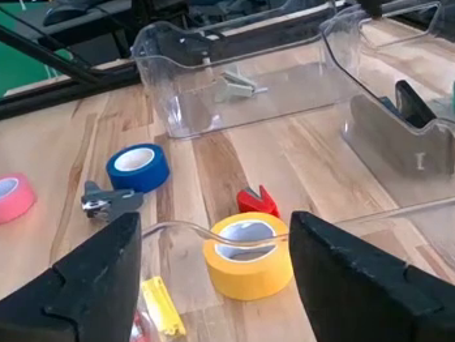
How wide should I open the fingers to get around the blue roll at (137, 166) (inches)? I'd say 2.2 in.
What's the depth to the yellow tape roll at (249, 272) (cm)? Its depth is about 26.6 cm.
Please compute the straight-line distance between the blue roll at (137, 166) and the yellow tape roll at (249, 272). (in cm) I'd say 20.2 cm.
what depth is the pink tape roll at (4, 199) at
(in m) That's 0.430 m.
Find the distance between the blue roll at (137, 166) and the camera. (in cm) Roughly 43.7 cm.
